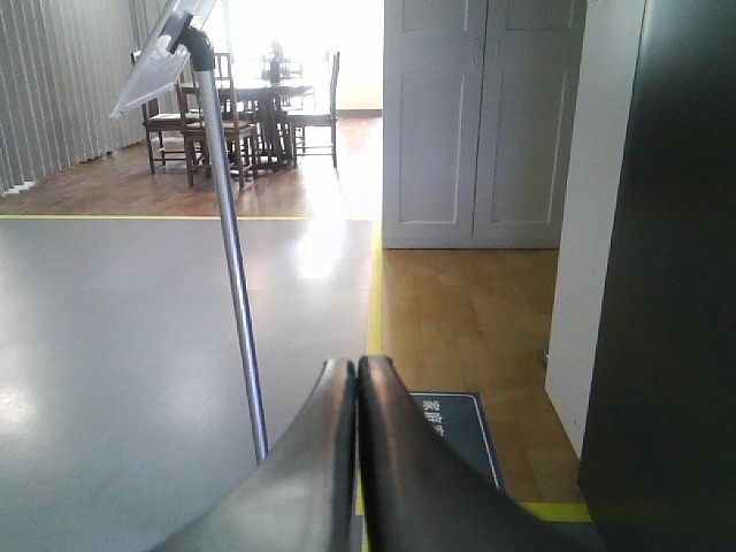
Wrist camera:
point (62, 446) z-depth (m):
1.5
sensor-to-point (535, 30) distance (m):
2.5
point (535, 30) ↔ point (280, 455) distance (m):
2.8
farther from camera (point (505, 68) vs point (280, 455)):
point (505, 68)
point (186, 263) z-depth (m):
2.8
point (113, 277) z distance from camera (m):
2.7
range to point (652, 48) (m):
1.0
